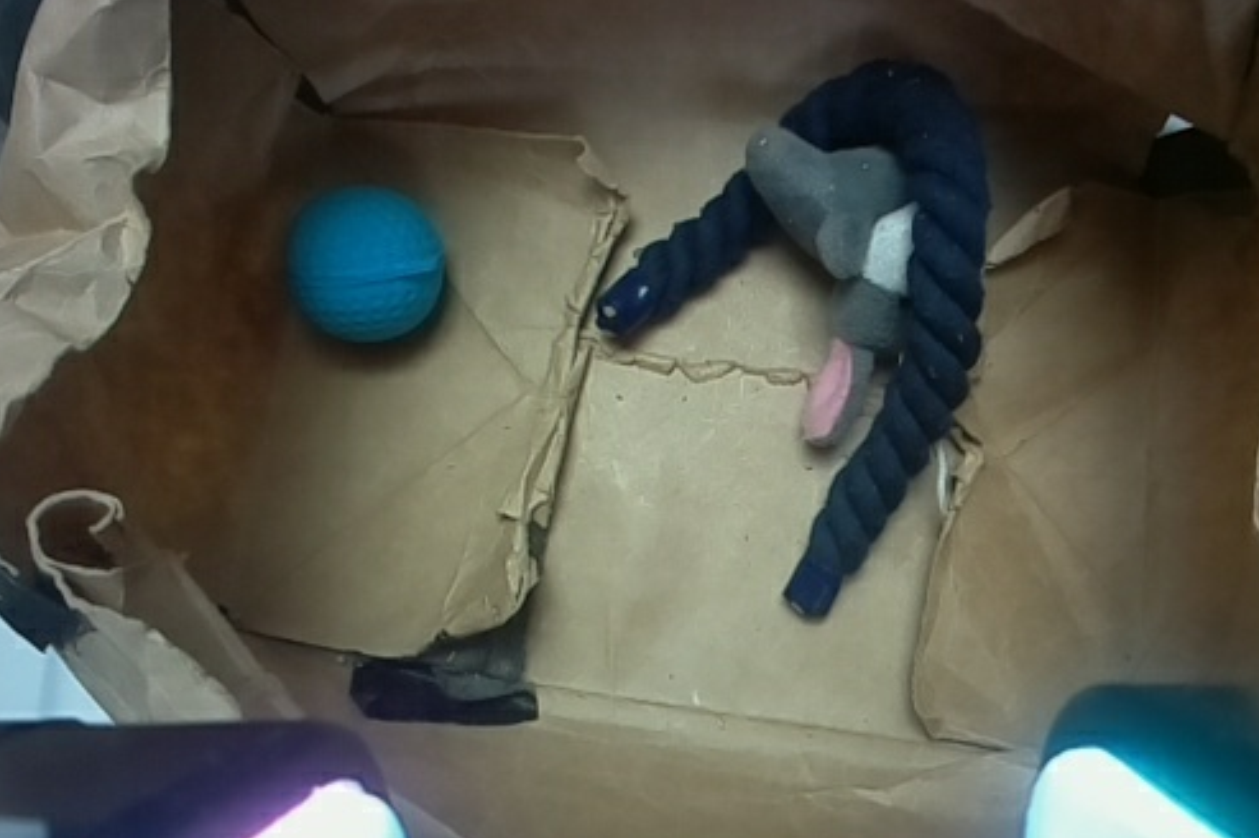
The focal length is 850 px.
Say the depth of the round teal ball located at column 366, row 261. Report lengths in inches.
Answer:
8.2 in
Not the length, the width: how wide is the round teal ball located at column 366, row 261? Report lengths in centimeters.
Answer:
3.9 cm
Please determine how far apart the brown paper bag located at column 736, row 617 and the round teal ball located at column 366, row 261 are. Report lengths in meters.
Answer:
0.131 m
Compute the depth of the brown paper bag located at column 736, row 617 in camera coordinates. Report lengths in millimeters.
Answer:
226 mm
